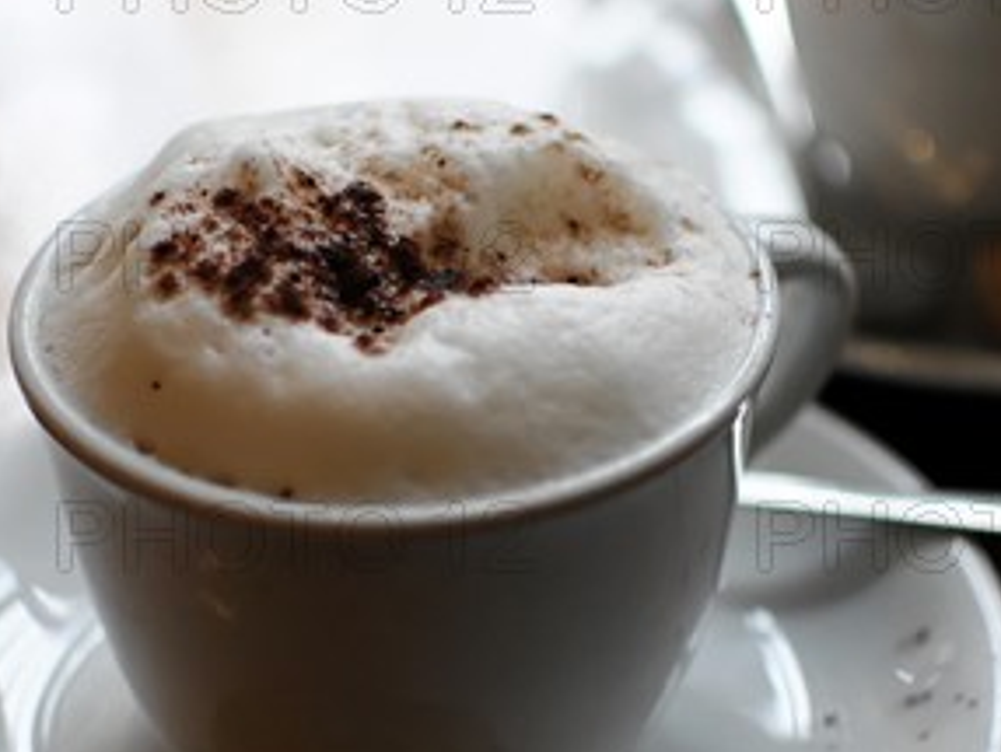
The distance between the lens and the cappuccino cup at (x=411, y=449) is 43.5 cm.
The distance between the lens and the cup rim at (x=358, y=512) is 43.1 cm.
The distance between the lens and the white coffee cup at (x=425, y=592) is 44.1 cm.
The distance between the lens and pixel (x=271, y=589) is 44.3 cm.
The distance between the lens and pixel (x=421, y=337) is 44.5 cm.
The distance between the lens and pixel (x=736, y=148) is 65.4 cm.
